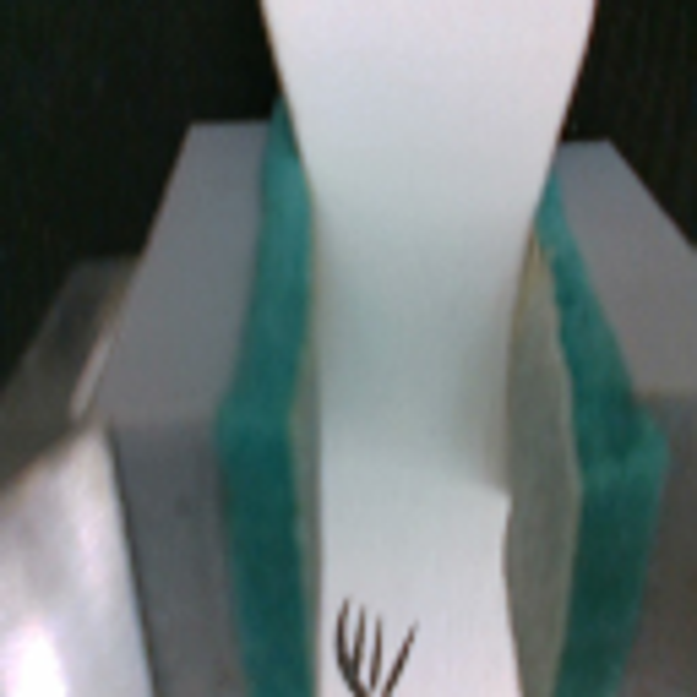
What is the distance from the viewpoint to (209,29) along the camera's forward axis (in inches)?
2.66

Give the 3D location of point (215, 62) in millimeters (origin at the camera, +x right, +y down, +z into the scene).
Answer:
(-14, -23, 69)

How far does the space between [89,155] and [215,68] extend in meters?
0.015

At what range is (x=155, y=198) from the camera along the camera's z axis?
73 mm

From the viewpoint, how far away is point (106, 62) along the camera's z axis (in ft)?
0.223

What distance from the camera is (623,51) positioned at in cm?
6.8

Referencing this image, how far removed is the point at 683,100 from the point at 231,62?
47 mm

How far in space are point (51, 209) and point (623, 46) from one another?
0.062 m

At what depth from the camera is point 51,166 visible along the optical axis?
7.1cm

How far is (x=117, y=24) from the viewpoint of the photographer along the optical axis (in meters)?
0.067

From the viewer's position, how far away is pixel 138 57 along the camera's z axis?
6.8cm

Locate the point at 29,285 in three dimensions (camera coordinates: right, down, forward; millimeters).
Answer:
(-36, -6, 76)

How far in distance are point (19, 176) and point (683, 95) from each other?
0.071 m

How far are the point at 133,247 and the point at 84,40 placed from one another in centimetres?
1.6

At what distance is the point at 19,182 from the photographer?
0.072m

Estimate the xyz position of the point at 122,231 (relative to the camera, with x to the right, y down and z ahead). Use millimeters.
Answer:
(-25, -10, 73)

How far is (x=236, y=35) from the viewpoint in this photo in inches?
2.67
